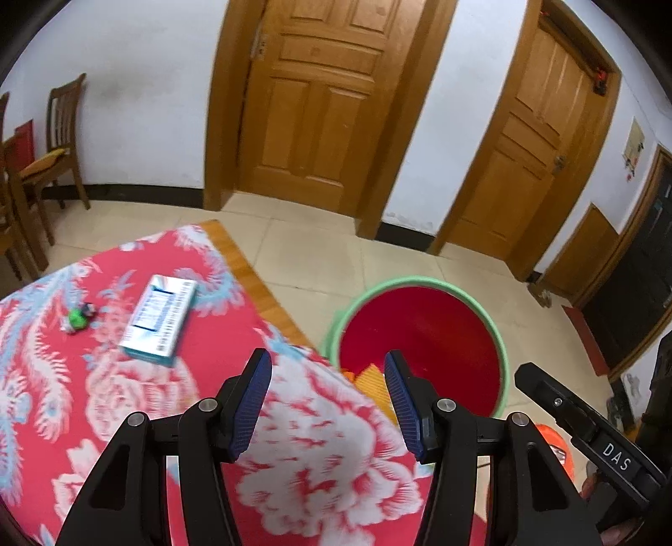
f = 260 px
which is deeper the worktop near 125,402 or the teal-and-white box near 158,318 the teal-and-white box
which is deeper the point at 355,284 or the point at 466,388 the point at 355,284
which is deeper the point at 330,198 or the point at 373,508 the point at 330,198
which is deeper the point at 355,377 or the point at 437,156 the point at 437,156
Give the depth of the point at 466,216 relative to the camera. about 60.7 inches
